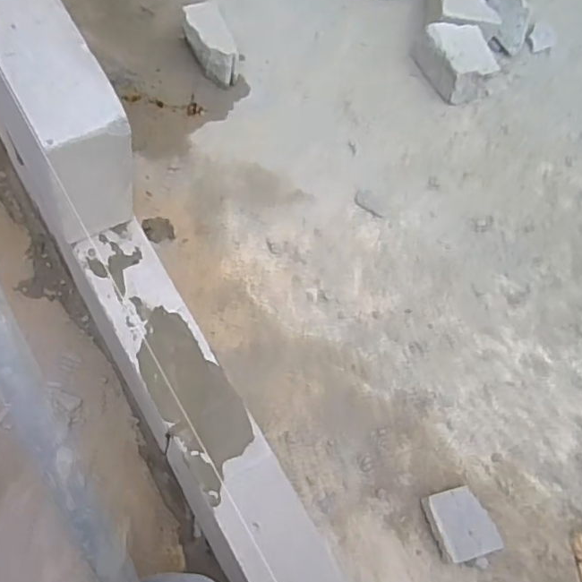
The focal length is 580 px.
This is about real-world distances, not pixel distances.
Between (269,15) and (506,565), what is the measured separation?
1080 millimetres

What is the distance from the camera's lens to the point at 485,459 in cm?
96.1

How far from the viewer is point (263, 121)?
113.2cm

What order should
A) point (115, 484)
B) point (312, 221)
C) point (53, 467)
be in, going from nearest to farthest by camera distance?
point (53, 467) < point (115, 484) < point (312, 221)

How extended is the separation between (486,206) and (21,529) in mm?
966

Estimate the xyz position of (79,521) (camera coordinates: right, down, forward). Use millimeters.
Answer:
(-237, 259, 611)

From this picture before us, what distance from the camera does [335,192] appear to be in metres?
1.10

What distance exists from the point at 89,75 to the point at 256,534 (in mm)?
545

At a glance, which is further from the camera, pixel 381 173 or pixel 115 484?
pixel 381 173

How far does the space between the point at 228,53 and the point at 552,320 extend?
2.426 feet

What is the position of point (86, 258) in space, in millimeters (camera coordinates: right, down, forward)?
(-269, -43, 740)

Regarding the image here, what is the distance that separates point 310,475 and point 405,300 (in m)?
0.35

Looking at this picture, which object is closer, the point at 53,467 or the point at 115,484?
the point at 53,467

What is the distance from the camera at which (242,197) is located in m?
1.06

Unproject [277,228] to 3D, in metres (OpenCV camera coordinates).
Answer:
(-0.029, -0.107, 1.049)

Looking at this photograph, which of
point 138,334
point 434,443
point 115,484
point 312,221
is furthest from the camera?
point 312,221

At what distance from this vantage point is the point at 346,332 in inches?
39.43

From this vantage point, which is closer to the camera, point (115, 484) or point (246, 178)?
point (115, 484)

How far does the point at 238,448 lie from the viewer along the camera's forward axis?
2.247 feet

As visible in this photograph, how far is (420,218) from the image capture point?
1.12 m

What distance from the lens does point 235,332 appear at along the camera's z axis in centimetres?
95.9

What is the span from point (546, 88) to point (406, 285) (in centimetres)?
54.9

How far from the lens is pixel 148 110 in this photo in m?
1.08
